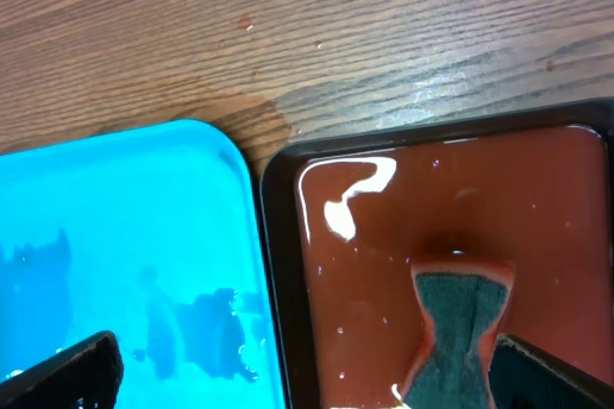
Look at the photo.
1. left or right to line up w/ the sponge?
Right.
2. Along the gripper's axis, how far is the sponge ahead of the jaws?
Approximately 96 millimeters.
